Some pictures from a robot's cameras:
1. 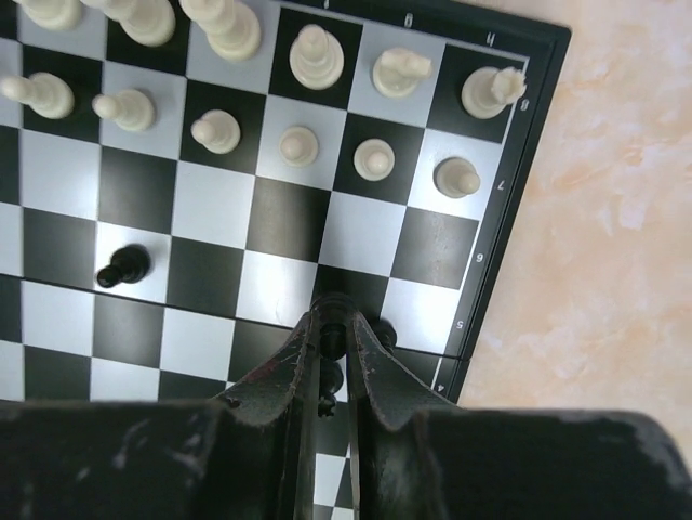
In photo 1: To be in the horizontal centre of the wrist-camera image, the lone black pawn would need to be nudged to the right.
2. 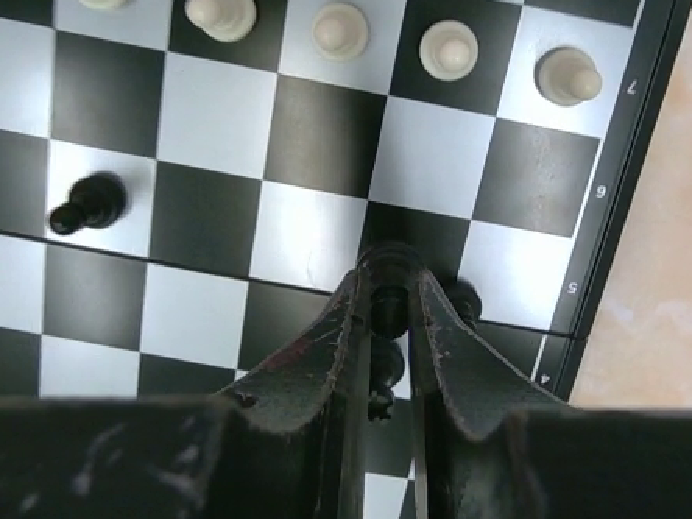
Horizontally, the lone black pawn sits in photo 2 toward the left.
